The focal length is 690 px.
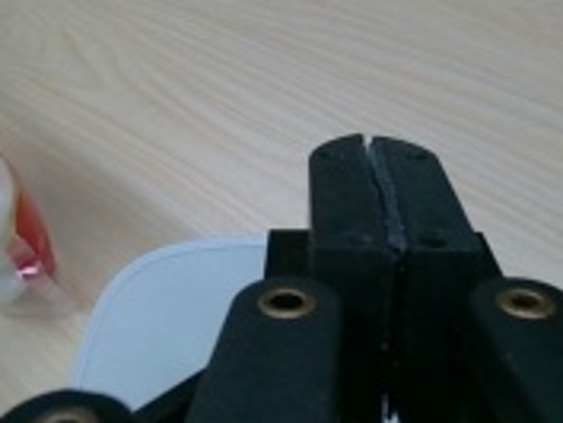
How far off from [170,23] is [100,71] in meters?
0.055

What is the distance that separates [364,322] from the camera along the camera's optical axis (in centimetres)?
8.2

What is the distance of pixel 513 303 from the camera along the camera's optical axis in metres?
0.072

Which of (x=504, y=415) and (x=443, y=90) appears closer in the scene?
(x=504, y=415)

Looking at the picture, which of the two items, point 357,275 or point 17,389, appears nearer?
point 357,275

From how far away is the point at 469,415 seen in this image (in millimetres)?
78

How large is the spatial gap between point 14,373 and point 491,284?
0.260 m

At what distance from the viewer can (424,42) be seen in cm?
38.3

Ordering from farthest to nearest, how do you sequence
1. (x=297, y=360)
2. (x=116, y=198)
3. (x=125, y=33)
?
1. (x=125, y=33)
2. (x=116, y=198)
3. (x=297, y=360)

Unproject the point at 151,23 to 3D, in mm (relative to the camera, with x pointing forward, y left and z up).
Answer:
(427, 81, 118)

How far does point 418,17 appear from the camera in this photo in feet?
1.308

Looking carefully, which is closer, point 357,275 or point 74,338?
point 357,275

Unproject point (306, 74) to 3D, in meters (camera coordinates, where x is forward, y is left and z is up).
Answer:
(0.380, -0.014, 0.076)

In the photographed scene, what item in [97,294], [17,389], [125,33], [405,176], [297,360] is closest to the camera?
[297,360]

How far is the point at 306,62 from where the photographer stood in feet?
1.266

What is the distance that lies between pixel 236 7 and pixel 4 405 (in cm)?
26.2

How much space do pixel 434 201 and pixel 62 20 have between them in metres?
0.407

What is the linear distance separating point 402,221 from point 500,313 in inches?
0.79

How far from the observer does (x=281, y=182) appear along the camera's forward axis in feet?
1.097

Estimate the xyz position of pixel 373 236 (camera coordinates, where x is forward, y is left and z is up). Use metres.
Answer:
(0.082, -0.011, -0.003)

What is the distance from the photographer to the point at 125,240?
1.071ft

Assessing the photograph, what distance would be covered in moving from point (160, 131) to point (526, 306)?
0.312 meters

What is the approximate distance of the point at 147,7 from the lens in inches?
17.26
